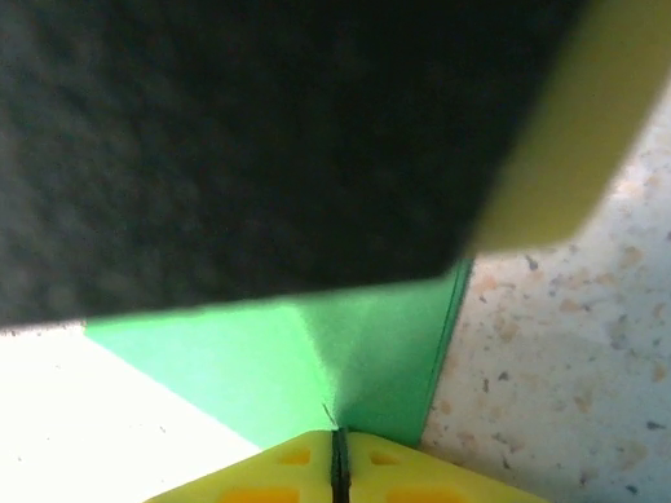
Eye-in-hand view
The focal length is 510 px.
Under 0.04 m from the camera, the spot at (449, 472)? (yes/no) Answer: No
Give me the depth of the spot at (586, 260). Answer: 69 mm
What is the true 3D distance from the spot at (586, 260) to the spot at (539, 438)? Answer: 27 mm
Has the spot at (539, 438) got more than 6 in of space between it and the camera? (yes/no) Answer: No
